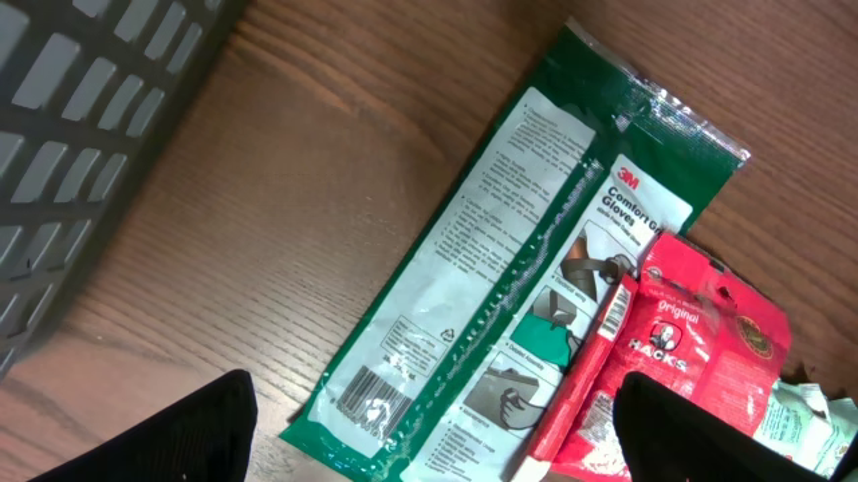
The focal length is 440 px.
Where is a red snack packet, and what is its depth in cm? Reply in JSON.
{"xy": [704, 335], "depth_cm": 24.8}
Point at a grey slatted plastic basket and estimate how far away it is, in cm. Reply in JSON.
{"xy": [105, 59], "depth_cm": 16.0}
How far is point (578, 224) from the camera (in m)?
0.26
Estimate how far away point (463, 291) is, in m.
0.26
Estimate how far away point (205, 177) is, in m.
0.26
